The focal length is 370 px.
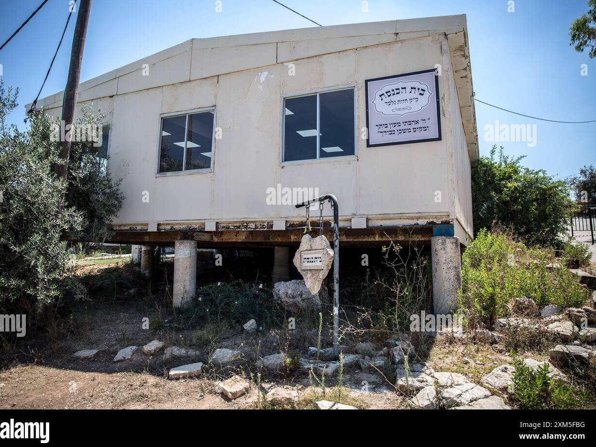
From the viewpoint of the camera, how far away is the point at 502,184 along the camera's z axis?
1337cm

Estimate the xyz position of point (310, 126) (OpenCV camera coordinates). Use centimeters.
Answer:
(26, -198, 743)

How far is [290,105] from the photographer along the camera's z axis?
7.23 metres

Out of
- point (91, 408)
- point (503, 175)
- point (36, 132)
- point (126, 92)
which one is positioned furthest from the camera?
point (503, 175)

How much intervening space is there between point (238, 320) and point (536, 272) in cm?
547

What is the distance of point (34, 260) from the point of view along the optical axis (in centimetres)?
578

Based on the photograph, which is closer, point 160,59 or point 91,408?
point 91,408

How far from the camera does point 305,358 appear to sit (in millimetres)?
4895

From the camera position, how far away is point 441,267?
5.89 metres

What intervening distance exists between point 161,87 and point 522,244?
969cm

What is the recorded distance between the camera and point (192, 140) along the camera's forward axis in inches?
316

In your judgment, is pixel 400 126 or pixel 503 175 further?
pixel 503 175

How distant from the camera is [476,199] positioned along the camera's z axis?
13360mm

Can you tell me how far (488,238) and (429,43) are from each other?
4916 mm

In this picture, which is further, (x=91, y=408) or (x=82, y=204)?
(x=82, y=204)

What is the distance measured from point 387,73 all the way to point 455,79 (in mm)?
2218

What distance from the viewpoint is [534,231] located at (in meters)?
12.5

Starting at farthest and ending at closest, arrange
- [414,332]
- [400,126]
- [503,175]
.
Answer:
[503,175] → [400,126] → [414,332]

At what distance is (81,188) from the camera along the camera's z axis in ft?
24.3

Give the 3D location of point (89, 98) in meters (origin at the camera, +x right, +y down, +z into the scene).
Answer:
(-5.34, -3.20, 9.28)

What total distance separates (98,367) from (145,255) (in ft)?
21.5

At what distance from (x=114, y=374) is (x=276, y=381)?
2.30 m

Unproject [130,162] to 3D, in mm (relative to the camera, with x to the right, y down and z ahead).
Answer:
(-3902, -1422, 8465)
